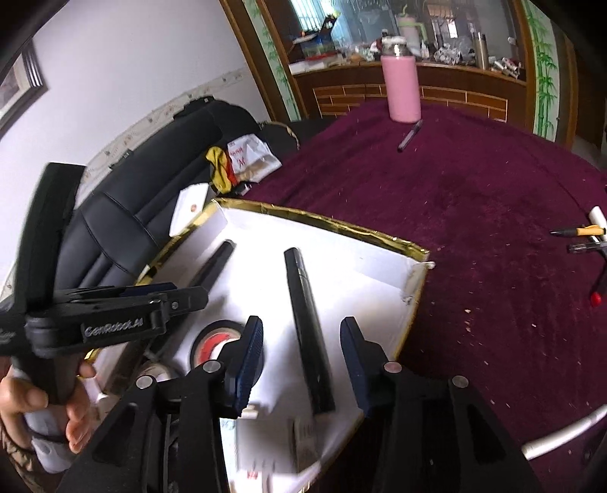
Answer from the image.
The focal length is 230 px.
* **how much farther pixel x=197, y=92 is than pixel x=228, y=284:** 81.8 centimeters
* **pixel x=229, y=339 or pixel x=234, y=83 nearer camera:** pixel x=229, y=339
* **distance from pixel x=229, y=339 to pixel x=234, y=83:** 165.9 centimeters
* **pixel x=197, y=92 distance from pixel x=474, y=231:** 153.4 centimeters
